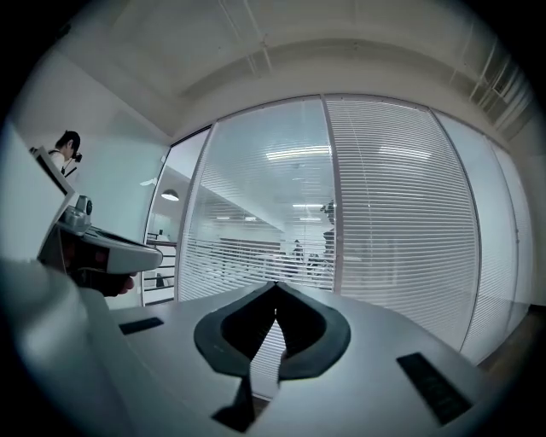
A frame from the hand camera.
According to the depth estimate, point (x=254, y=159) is 0.780 metres from the camera.
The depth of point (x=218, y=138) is 0.976 metres.
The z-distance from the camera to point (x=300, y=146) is 0.696 metres.
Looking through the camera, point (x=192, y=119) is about 1.146 metres away.
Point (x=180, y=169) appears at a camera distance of 1.262 metres.
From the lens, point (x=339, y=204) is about 0.553 metres away.
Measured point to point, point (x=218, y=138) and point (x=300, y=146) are 0.745 metres apart.
